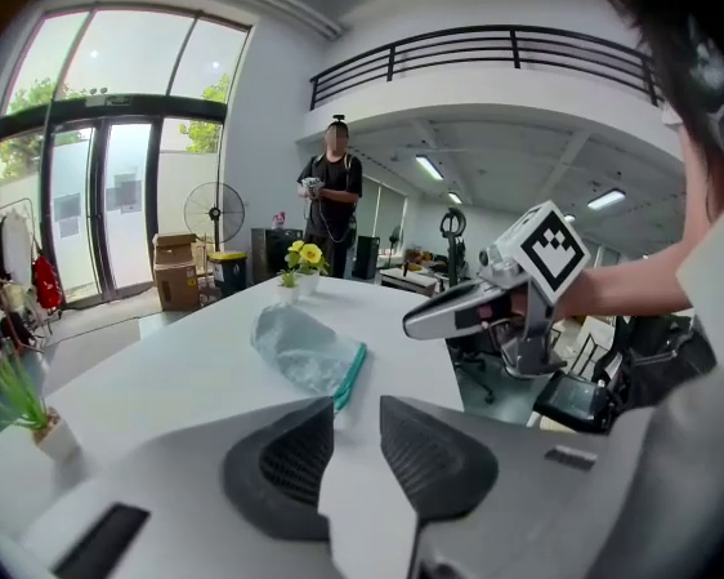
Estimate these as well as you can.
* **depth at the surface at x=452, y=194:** 463 centimeters
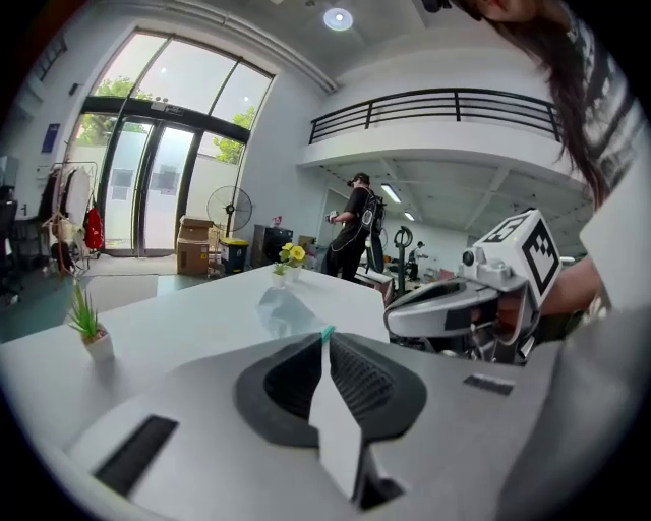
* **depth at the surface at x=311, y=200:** 371 centimeters
